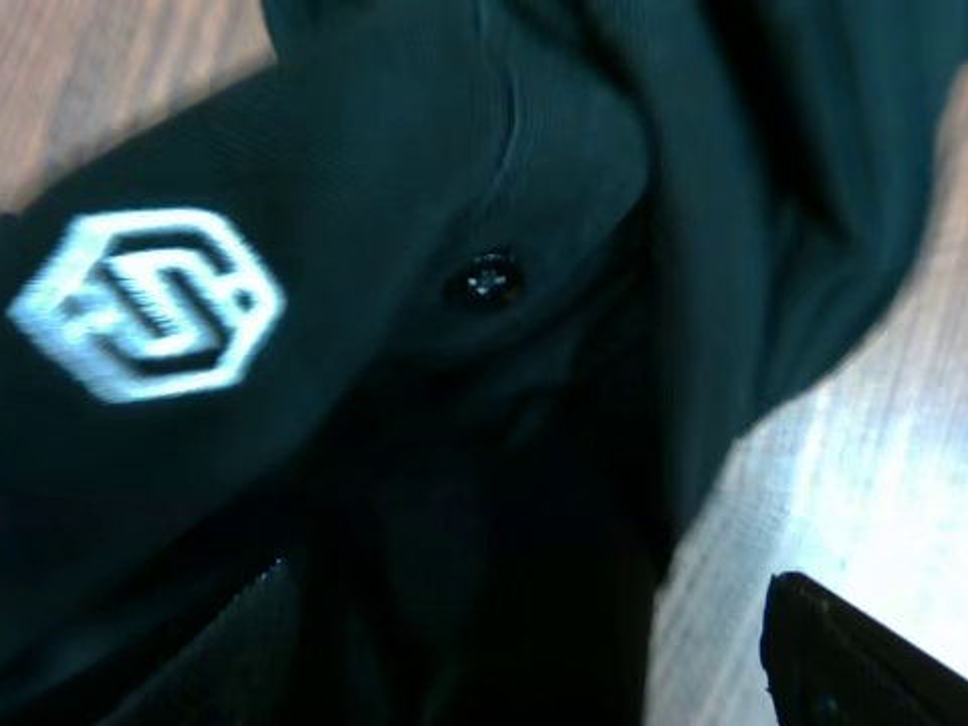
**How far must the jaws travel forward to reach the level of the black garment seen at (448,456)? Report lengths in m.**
0.063 m.

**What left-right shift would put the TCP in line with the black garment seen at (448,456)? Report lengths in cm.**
Left: 2.0 cm.

